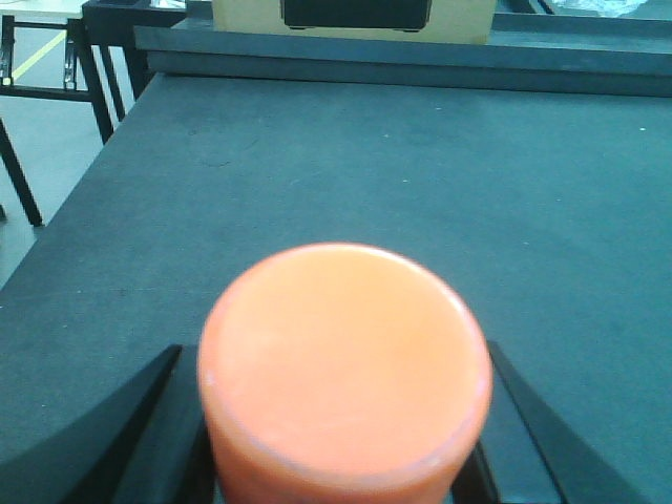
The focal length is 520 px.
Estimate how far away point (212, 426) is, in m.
0.08
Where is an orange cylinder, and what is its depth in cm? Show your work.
Pixel: (347, 373)
Edge pixels: (198, 373), (490, 373)
Apparent size = 490 − 198 = 292 px
Real size ≈ 4.7 cm
Distance = focal length × real size / apparent size = 520 × 4.7 / 292 = 8.4 cm
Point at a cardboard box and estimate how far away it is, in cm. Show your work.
Pixel: (458, 21)
Edge pixels: (214, 22), (491, 22)
Apparent size = 491 − 214 = 277 px
Real size ≈ 44.5 cm
Distance = focal length × real size / apparent size = 520 × 44.5 / 277 = 83.5 cm
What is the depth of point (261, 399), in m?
0.08
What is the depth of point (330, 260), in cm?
10.2
